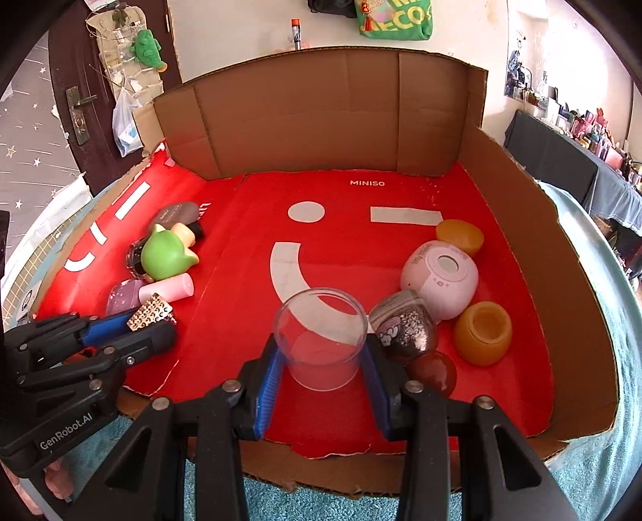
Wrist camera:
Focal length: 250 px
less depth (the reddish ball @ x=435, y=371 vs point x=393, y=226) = the reddish ball @ x=435, y=371
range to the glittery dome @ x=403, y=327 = 10.5 cm
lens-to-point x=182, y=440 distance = 6.1 cm
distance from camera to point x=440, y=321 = 12.9 cm
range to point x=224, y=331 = 13.9 cm
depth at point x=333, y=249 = 17.7 cm
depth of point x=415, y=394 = 7.3 cm
